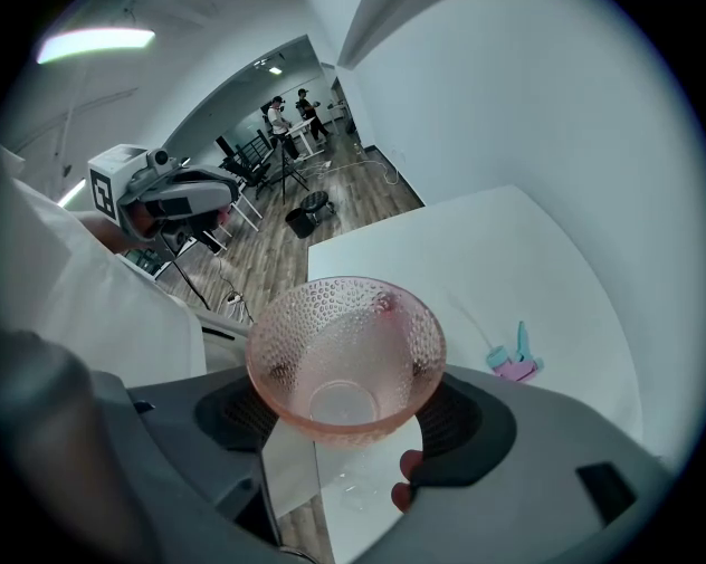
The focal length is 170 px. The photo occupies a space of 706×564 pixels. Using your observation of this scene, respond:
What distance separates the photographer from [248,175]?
8.600ft

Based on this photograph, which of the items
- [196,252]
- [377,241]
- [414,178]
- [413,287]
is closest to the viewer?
[413,287]

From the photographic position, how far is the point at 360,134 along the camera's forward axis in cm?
233.5

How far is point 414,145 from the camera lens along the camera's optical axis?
3.400ft

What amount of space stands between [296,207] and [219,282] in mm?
1530

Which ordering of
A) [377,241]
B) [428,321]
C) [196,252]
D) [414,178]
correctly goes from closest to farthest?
[428,321]
[377,241]
[414,178]
[196,252]

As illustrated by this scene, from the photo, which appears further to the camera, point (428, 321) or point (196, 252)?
point (196, 252)

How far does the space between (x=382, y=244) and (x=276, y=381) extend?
0.353 m

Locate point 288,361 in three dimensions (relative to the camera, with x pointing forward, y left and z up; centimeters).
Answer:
(8.4, 3.5, -4.3)

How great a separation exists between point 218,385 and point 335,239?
1.389ft

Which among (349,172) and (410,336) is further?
(349,172)

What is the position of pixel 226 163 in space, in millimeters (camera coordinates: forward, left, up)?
(2334, 2368, 2223)

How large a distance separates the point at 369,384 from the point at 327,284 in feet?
0.204

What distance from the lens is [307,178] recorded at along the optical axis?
2691 millimetres

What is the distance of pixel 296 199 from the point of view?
7.831ft

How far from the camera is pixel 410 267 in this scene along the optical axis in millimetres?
328

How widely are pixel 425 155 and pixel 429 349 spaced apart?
134.0 cm

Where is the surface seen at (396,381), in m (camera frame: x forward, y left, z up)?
(0.082, -0.023, -0.053)

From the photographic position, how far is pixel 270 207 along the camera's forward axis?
256.5 cm

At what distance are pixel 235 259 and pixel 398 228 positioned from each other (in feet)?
8.212

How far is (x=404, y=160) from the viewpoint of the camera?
4.592ft

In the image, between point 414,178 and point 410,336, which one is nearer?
point 410,336

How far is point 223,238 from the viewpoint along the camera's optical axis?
2679mm
